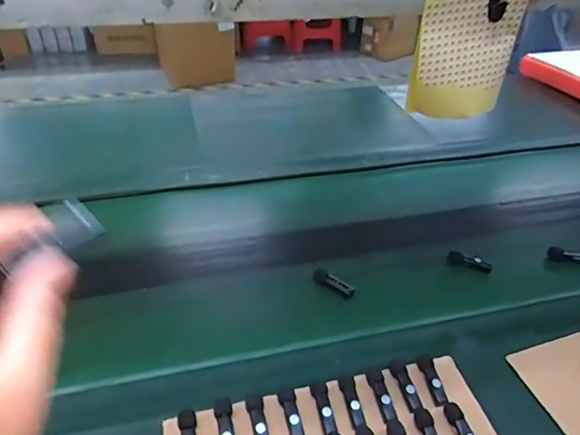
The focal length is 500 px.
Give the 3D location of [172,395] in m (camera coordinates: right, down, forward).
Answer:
(-0.134, 0.203, 0.578)

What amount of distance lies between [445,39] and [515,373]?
408mm

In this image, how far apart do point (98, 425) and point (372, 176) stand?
70.8 centimetres

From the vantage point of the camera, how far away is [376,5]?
410 mm

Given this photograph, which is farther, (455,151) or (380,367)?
(455,151)

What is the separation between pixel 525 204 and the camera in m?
0.978

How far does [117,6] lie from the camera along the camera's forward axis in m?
0.359

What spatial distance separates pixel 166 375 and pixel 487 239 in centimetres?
55.0

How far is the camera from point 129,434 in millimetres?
540

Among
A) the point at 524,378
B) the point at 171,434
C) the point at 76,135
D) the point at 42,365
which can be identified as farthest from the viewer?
the point at 76,135

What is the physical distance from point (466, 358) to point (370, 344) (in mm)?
119

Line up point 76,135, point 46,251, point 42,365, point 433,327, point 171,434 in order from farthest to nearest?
point 76,135 → point 433,327 → point 171,434 → point 46,251 → point 42,365

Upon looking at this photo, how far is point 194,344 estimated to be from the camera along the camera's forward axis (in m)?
0.771

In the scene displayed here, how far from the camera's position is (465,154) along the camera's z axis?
1.039m

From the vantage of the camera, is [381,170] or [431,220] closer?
[431,220]

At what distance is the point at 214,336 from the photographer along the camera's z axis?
2.533 feet

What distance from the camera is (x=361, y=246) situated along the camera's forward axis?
2.631ft

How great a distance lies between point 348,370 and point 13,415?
0.468 meters

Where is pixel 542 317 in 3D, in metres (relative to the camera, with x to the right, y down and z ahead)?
(0.360, 0.142, 0.711)

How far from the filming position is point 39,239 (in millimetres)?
228

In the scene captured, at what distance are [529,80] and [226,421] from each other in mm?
1258

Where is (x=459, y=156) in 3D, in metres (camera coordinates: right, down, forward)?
(0.353, -0.126, 1.041)

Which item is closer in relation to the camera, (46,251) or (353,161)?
(46,251)
